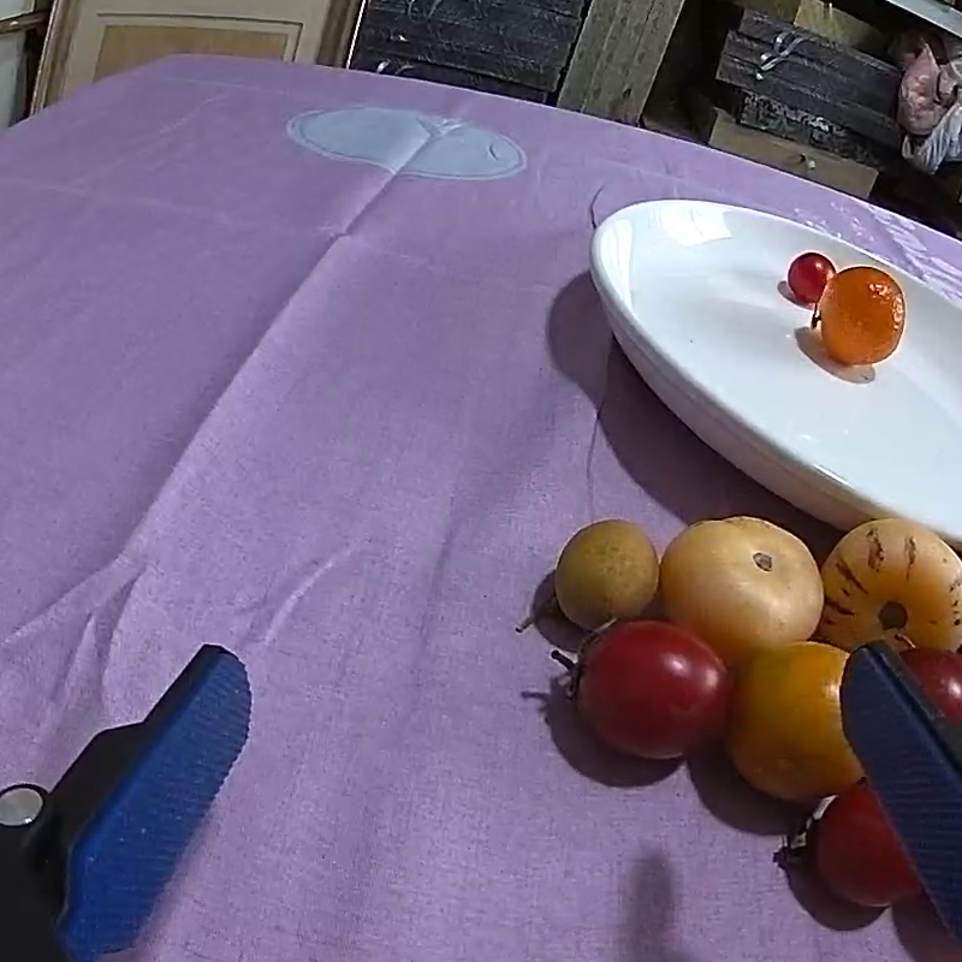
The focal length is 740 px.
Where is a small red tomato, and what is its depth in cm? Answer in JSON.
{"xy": [653, 688], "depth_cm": 14.9}
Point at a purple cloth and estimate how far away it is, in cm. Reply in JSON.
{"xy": [166, 374], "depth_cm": 22.6}
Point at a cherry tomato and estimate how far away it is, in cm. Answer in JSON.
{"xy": [807, 265], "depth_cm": 37.1}
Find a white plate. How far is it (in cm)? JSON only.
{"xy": [954, 439], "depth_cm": 31.4}
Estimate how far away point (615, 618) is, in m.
0.176
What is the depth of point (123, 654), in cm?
14.7
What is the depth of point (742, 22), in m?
1.176
